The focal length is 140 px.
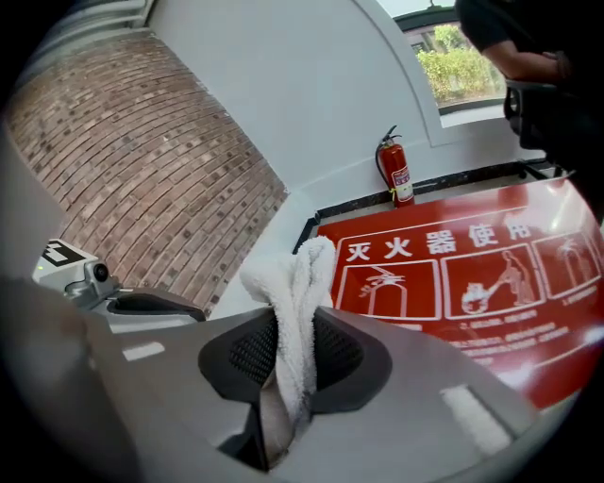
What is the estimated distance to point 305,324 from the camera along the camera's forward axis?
0.278ft

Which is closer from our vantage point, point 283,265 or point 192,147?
point 283,265

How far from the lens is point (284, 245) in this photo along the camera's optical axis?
100.7 centimetres

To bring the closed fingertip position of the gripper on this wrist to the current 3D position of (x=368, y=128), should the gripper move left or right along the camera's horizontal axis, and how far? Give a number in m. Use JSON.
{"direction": "right", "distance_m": 0.395}

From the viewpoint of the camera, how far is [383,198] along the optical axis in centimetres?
91.3

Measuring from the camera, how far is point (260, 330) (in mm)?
74

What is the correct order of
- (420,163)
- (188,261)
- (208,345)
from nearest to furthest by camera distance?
(208,345) < (188,261) < (420,163)

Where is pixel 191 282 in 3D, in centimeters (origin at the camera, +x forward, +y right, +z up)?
(55.8, -50.9, -21.7)

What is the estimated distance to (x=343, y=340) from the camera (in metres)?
0.07

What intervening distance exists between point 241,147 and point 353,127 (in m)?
0.75

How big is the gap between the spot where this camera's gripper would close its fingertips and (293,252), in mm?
937

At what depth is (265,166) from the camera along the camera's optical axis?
1.03 metres

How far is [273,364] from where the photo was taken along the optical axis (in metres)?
0.09

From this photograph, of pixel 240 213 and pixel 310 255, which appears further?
pixel 240 213

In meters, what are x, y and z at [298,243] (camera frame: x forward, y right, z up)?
(1.094, -0.007, -0.057)

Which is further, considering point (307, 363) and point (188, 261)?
point (188, 261)

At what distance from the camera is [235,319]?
0.239 feet

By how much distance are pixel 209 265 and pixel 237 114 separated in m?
1.05

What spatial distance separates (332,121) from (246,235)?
853mm

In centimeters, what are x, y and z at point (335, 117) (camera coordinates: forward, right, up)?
(66.4, 20.5, 68.2)

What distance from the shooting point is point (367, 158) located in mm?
774

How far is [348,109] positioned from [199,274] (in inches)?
45.69

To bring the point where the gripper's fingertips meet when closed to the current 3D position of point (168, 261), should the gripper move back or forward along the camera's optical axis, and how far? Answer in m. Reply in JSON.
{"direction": "forward", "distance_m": 0.389}

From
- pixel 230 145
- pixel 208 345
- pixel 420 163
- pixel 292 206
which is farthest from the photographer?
pixel 292 206

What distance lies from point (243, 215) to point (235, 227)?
0.10 m

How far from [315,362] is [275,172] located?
3.944ft

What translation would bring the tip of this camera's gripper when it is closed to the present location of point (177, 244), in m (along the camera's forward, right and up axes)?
(0.433, -0.553, 0.014)
